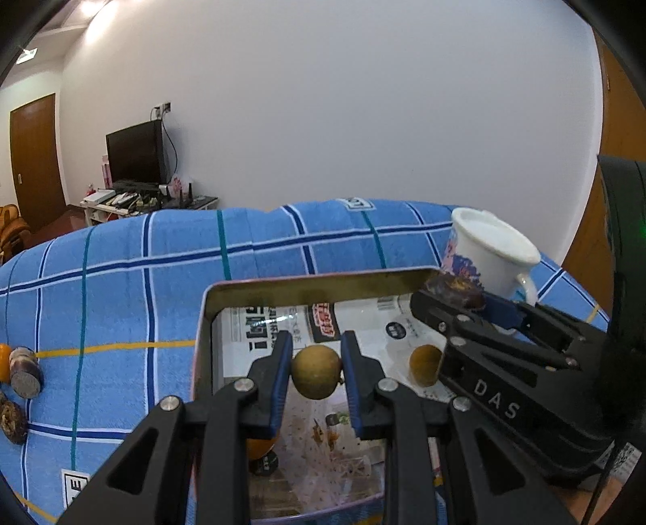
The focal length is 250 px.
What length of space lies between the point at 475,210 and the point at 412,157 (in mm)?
881

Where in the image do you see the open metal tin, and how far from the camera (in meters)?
[283, 285], 0.183 meters

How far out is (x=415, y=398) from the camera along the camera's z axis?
0.07 m

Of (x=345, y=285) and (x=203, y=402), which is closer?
(x=203, y=402)

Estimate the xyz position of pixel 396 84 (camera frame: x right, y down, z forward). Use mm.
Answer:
(339, -811, 769)

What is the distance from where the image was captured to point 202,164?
127.3cm

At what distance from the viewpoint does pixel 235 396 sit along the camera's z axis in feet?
0.23

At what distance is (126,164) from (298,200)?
1392mm

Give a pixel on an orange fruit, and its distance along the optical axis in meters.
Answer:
[263, 444], 0.103 meters

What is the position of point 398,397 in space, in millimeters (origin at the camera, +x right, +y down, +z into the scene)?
(27, 39, 70)

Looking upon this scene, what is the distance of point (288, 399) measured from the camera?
147mm

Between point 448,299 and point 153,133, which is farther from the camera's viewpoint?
point 153,133

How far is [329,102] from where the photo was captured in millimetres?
909

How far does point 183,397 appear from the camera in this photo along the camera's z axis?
0.14 meters

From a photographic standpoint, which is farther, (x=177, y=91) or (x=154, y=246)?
(x=177, y=91)

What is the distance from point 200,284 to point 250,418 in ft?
0.53

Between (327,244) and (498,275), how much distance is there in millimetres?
161

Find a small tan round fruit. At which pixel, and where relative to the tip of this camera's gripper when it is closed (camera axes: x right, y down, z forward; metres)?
(317, 372), offset (0.001, 0.006, -0.030)

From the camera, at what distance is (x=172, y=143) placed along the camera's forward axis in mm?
1248

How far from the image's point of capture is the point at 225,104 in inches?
40.88
